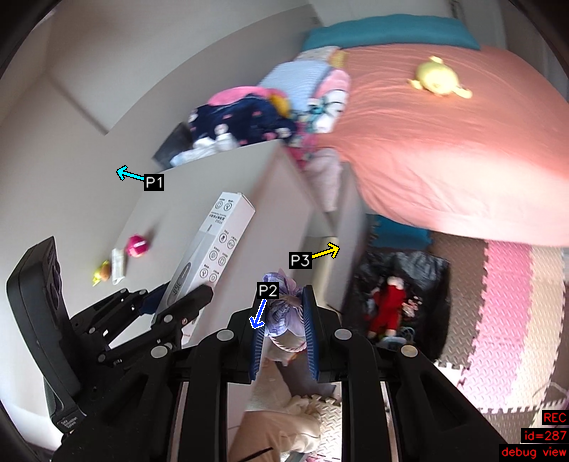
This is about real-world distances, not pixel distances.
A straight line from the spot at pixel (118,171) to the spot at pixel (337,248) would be 681 mm long.
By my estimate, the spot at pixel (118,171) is 484 mm from the camera.
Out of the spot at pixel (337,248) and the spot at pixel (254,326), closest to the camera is the spot at pixel (254,326).
